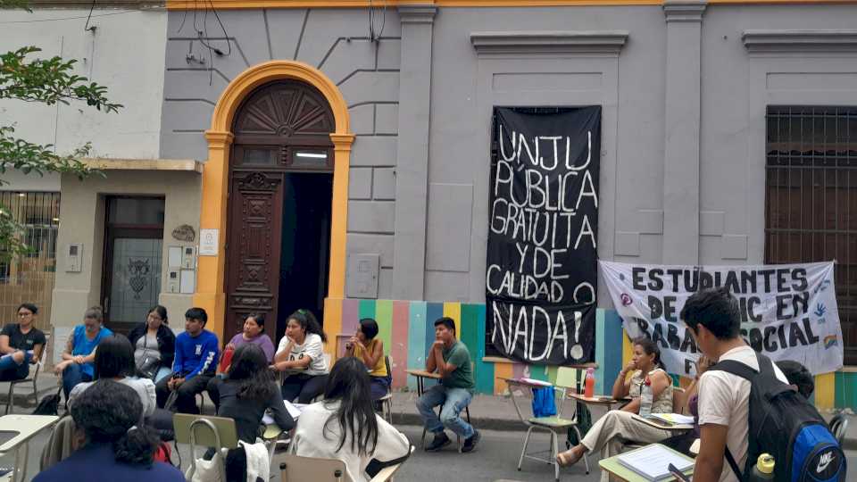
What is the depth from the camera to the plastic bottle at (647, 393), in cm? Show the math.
Edge pixels: (647, 376), (646, 415)
Real size parallel to the image plane ≈ 35.6 cm
Size in the image = sqrt((647 - 646)^2 + (415 - 376)^2) = 39 px
Focal length ≈ 760 px
Depth = focal length * real size / size in the image = 760 * 35.6 / 39 = 693.7 cm
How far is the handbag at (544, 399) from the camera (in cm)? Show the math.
Edge pixels: (544, 386), (544, 417)
Real size parallel to the image plane ≈ 31.5 cm
Size in the image = 417 - 386 = 31 px
Depth = focal length * real size / size in the image = 760 * 31.5 / 31 = 772.3 cm
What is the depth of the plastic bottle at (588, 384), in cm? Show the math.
Edge pixels: (590, 367), (588, 397)
Real size parallel to the image plane ≈ 29.8 cm
Size in the image = sqrt((590 - 588)^2 + (397 - 367)^2) = 30 px
Depth = focal length * real size / size in the image = 760 * 29.8 / 30 = 754.9 cm
